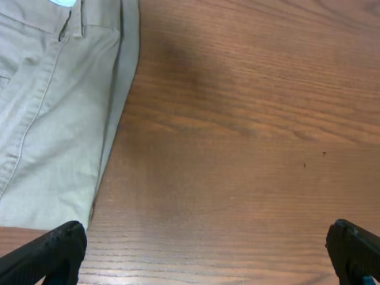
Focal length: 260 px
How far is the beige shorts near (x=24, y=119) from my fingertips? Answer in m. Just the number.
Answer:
0.244
